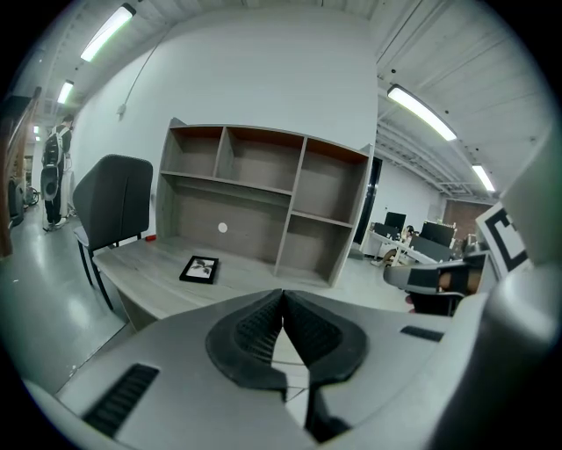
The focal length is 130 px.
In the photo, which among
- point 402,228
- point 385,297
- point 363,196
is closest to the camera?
point 363,196

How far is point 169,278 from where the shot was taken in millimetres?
345

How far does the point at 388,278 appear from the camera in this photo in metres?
0.147

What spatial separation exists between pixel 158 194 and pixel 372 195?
13.156 ft

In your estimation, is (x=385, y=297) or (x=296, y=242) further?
(x=385, y=297)

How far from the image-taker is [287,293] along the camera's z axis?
0.335 ft

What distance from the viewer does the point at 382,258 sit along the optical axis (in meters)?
3.074

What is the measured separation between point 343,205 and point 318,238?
197 mm

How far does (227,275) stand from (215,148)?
1.904 feet

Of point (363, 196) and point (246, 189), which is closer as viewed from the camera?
point (363, 196)

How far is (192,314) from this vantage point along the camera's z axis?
5.9 cm

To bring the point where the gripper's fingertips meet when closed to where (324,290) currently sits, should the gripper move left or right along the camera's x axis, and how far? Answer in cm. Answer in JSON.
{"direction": "right", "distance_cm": 17.0}

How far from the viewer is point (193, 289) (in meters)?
0.343

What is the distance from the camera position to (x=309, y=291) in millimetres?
474

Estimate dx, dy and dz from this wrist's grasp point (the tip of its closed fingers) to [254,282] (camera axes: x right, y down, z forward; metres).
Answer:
(-0.105, 0.159, 0.353)

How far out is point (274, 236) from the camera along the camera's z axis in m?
0.627

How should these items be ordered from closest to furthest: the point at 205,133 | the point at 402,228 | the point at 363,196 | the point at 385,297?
the point at 363,196 < the point at 205,133 < the point at 385,297 < the point at 402,228

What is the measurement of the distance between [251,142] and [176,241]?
0.617 meters

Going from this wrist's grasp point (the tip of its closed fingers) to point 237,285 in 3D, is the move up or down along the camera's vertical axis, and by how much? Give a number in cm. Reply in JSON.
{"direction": "down", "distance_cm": 15.5}

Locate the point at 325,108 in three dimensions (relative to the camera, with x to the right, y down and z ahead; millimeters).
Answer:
(212, -552, 491)

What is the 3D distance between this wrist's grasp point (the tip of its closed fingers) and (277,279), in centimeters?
43.5

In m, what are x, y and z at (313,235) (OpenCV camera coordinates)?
(0.157, 0.051, 0.611)

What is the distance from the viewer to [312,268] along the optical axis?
0.644 meters

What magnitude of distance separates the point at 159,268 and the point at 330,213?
73.3 cm

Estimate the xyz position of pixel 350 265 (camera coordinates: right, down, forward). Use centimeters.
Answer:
(150.1, 87.4, 258.3)

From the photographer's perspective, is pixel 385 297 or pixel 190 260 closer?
pixel 190 260

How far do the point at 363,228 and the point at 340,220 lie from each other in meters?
3.312
